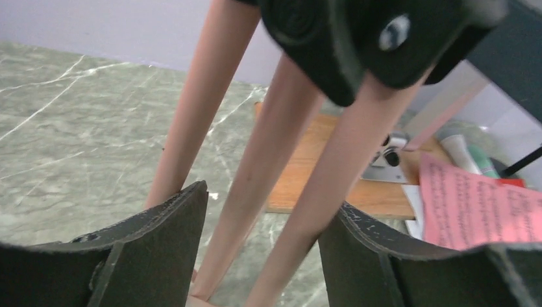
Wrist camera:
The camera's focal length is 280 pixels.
1. Can you tell me whether the spot at pixel x=492, y=206 or the spot at pixel x=93, y=211 is closer to the camera?
the spot at pixel x=93, y=211
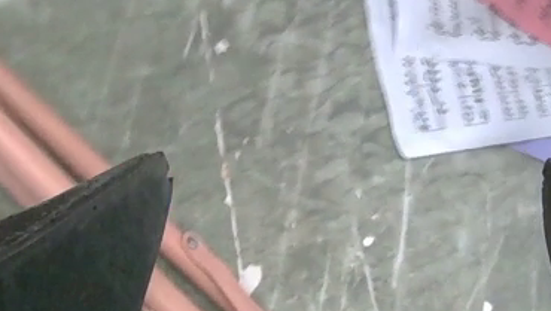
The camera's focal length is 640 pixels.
2. Can you tell me whether the spot at pixel x=143, y=192 or the spot at pixel x=404, y=217 is closer to the camera?
the spot at pixel x=143, y=192
